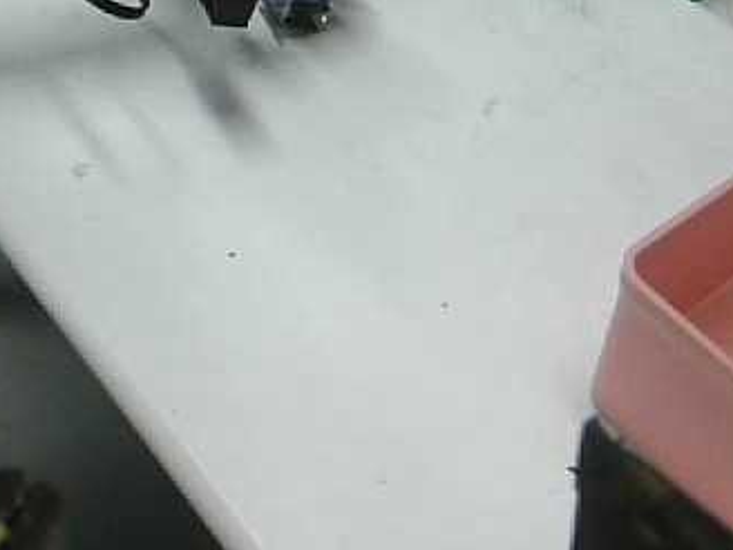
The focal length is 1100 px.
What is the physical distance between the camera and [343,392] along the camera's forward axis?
1.637 feet

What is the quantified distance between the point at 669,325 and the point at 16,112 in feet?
1.152

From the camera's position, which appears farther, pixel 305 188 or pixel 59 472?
pixel 59 472

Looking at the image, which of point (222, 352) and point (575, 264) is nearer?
point (222, 352)

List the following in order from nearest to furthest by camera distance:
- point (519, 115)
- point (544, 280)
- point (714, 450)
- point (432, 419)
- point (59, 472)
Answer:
point (714, 450), point (432, 419), point (544, 280), point (519, 115), point (59, 472)

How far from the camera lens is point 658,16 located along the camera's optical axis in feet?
2.153

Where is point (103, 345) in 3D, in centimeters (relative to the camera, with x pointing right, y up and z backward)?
(-12.1, -3.3, -50.2)

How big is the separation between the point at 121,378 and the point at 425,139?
0.209m

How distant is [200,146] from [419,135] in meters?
0.117

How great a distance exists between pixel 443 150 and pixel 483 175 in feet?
0.084

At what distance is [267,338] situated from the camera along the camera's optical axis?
20.13 inches

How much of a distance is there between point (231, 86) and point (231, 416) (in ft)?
0.661

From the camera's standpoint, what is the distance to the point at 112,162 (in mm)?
561

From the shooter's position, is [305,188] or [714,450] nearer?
[714,450]

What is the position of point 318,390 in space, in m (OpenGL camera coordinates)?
(-0.022, -0.052, -0.499)

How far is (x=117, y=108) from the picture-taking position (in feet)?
1.909

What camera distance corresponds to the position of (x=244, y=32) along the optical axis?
2.043ft

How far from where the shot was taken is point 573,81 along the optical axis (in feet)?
2.041

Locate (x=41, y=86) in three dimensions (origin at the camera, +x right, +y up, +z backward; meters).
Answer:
(-0.177, 0.103, -0.586)

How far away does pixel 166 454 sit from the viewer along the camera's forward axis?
48.1cm

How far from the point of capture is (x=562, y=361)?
1.699ft

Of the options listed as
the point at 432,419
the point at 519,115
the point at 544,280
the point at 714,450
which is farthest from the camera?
the point at 519,115

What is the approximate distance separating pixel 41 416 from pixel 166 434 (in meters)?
0.876
